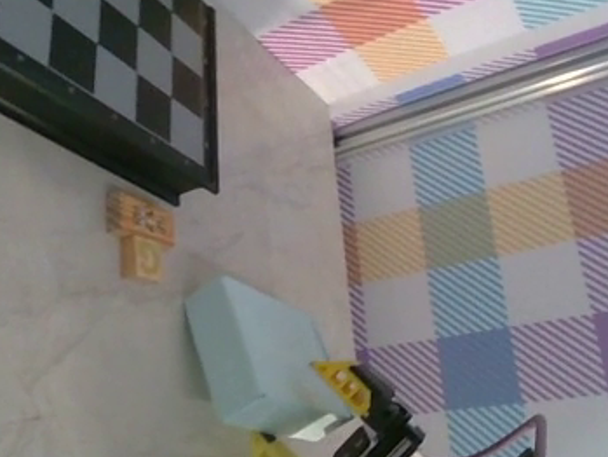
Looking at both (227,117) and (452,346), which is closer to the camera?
(227,117)

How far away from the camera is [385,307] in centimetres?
90.1

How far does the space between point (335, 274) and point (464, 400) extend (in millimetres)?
211

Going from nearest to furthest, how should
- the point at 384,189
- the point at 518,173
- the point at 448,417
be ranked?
the point at 448,417, the point at 518,173, the point at 384,189

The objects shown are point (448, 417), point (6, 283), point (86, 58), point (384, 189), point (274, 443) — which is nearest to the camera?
point (6, 283)

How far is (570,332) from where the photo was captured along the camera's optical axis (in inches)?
31.21

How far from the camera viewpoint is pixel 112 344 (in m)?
0.450

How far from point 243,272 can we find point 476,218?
37.7cm

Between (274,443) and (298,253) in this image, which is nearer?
(274,443)

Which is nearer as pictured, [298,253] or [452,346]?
[298,253]

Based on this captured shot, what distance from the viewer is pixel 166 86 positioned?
510 mm

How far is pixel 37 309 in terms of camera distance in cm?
39.8

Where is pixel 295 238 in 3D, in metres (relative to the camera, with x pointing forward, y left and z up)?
(0.743, 0.011, -0.011)

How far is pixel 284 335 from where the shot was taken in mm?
565

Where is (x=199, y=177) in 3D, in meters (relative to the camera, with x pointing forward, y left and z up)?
(0.520, 0.080, 0.039)

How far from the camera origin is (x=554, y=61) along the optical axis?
0.870 metres

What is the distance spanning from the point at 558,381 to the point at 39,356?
23.37 inches

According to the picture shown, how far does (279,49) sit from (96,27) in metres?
0.372

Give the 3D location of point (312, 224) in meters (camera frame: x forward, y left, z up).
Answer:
(0.791, -0.008, 0.004)

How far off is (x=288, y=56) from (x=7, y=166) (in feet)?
1.547

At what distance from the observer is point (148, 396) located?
1.544ft

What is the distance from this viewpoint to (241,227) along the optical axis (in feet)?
2.115

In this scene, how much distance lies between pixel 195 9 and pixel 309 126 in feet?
0.977
